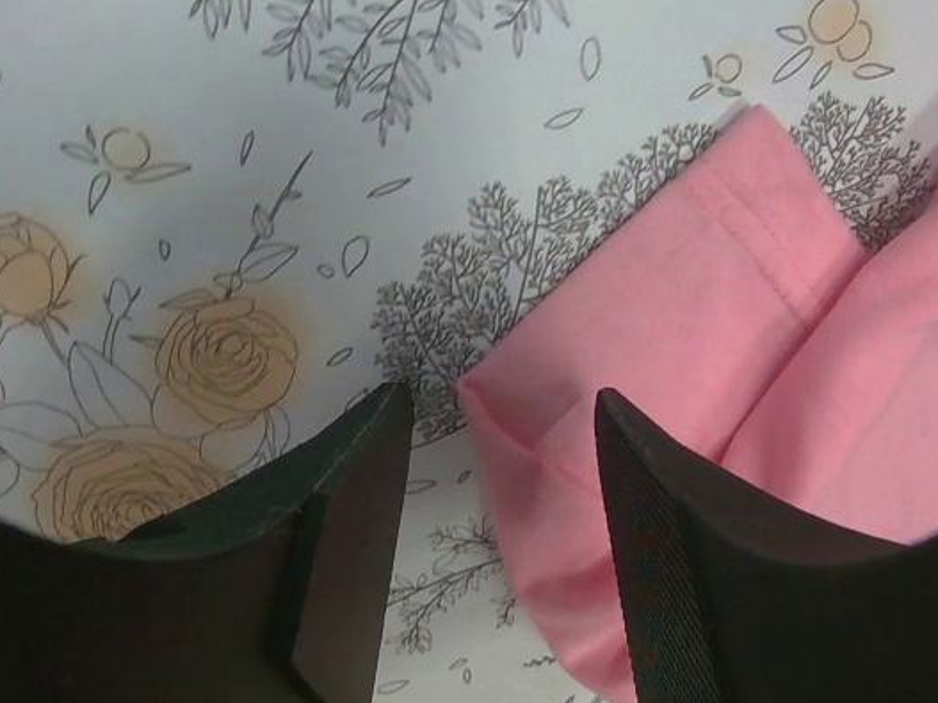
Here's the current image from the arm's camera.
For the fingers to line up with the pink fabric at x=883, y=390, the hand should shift 3.4 inches to the right.
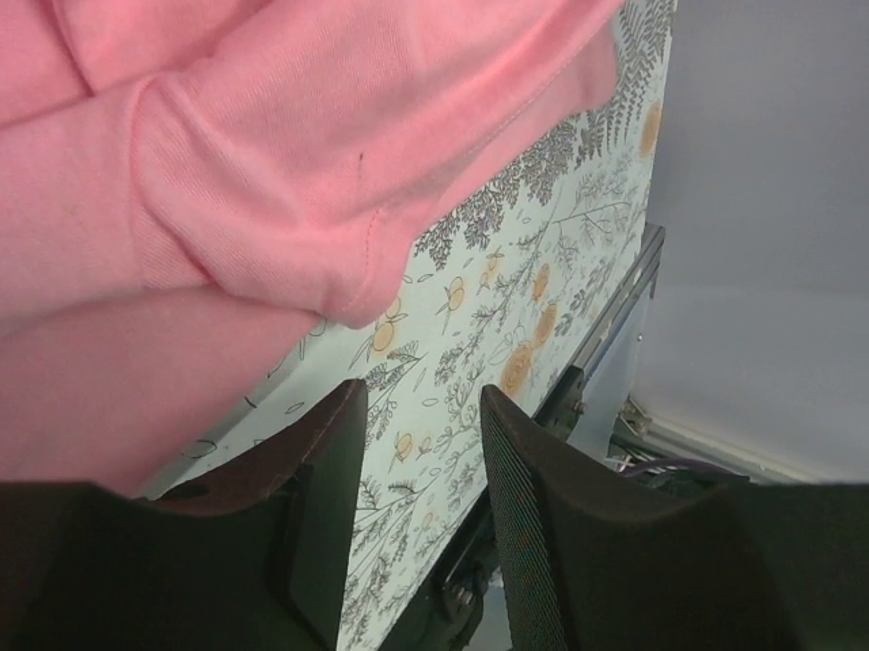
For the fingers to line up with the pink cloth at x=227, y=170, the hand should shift 1.4 inches to the left.
